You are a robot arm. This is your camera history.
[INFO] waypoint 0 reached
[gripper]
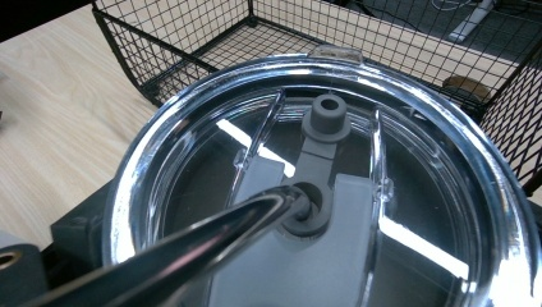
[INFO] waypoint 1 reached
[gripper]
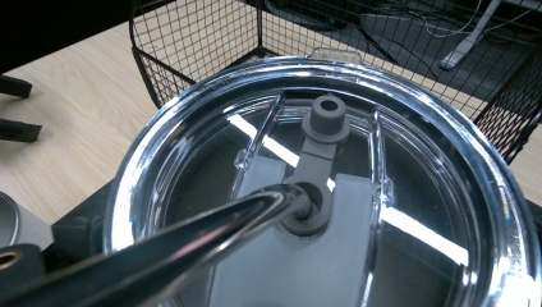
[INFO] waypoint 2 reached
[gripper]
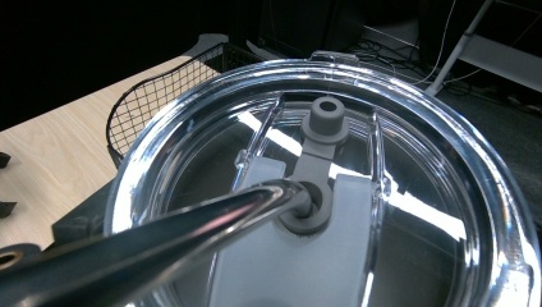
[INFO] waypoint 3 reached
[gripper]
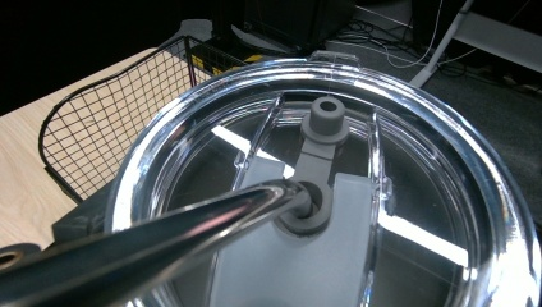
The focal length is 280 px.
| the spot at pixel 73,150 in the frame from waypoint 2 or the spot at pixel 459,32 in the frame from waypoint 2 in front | spot at pixel 73,150 in the frame from waypoint 2 |
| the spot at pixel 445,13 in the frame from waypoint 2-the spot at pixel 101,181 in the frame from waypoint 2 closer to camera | spot at pixel 101,181 in the frame from waypoint 2 |
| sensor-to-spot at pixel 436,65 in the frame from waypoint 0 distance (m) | 0.34 |
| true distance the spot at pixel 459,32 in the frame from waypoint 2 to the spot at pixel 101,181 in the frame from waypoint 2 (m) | 1.86 |
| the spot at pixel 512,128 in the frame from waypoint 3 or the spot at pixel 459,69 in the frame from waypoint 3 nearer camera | spot at pixel 512,128 in the frame from waypoint 3 |
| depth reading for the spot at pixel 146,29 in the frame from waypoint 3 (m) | 1.26 |
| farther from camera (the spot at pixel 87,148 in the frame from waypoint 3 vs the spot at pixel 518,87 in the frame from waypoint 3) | spot at pixel 518,87 in the frame from waypoint 3 |
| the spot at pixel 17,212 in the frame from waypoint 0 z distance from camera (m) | 0.24 |
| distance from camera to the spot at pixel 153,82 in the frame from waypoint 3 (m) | 0.53 |
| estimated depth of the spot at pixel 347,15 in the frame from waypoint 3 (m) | 1.84 |
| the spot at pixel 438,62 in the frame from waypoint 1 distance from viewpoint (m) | 1.48 |
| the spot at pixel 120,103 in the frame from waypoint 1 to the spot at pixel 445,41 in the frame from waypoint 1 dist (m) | 1.81 |
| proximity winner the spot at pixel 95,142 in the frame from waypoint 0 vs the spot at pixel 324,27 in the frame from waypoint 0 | spot at pixel 95,142 in the frame from waypoint 0 |
